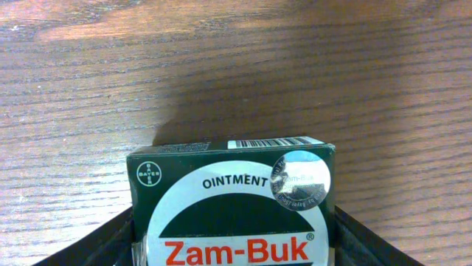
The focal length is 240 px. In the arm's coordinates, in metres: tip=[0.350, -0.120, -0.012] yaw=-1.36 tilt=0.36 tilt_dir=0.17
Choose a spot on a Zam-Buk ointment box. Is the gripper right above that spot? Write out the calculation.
Zam-Buk ointment box: at (228, 184)
Where the gripper would land: (233, 219)
Offset right in the image ≈ -0.002 m
Offset up in the image ≈ 0.021 m
Image right, in the arm's axes = (cos(yaw), sin(yaw)) = (cos(-1.36), sin(-1.36)) = (0.209, -0.978)
Image up, in the arm's axes = (-sin(yaw), cos(yaw)) = (0.978, 0.209)
Move = offset right · image right + offset up · image up = -0.002 · (0.209, -0.978) + 0.021 · (0.978, 0.209) = (0.020, 0.006) m
New position = tip + move = (0.350, -0.120) + (0.020, 0.006) = (0.370, -0.114) m
Length of the move = √(0.020² + 0.006²) = 0.021 m
Lined up (within 0.02 m)? 0.021 ≥ 0.02, so no
